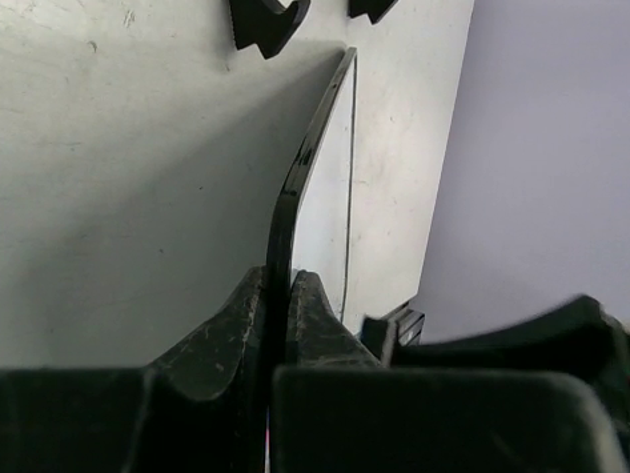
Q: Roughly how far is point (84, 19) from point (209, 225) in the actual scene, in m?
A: Estimated: 0.116 m.
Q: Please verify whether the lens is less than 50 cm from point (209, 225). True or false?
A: true
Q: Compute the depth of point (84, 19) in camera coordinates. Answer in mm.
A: I'd estimate 169 mm.
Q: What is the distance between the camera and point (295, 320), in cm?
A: It's 10.3 cm away.
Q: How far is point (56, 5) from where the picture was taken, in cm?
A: It's roughly 15.8 cm from the lens.
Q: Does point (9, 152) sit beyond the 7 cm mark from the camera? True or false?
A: true
